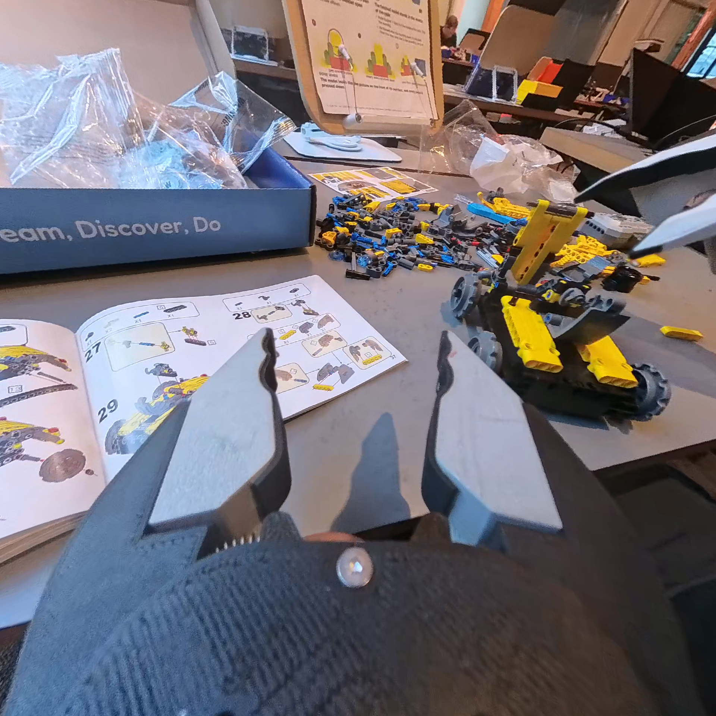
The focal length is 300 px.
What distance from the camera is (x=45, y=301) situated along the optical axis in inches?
8.22

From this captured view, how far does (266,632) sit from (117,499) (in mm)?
44

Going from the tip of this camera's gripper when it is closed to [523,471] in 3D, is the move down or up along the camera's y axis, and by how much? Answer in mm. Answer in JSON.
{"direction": "down", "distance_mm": 41}

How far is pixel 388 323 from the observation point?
0.828 ft

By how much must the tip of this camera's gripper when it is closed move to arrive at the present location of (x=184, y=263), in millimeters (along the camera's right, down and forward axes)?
(-152, -68, 112)

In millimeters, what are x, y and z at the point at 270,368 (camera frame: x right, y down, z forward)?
(-31, 4, 108)

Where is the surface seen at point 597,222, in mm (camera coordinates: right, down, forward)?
(354, -201, 445)

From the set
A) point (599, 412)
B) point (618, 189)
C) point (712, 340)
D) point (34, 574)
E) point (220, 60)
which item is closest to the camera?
point (34, 574)

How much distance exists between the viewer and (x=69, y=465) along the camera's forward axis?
13.0cm

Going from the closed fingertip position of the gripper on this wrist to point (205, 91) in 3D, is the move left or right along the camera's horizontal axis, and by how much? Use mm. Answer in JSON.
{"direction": "left", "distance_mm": 167}

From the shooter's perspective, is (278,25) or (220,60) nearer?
(220,60)

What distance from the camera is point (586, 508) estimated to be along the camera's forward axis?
2.45 inches

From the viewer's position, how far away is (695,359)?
284 mm

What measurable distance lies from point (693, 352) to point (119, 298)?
50.9cm

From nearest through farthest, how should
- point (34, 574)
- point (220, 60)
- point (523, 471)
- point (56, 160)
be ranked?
1. point (523, 471)
2. point (34, 574)
3. point (56, 160)
4. point (220, 60)

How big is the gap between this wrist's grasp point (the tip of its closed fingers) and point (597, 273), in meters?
0.369

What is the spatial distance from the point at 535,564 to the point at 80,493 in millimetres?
164

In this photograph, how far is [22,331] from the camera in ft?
0.541

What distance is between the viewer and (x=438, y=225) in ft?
1.351

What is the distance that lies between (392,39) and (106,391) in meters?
0.666

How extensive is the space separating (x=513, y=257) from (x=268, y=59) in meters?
1.818

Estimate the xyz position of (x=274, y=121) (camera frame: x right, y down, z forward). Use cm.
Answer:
(-9.4, -26.6, 33.7)

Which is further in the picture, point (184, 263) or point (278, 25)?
point (278, 25)

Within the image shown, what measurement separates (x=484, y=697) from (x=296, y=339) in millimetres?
200

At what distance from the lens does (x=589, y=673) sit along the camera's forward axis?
0.040 meters

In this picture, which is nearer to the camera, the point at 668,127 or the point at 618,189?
the point at 618,189

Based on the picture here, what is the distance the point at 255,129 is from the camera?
33.7 cm
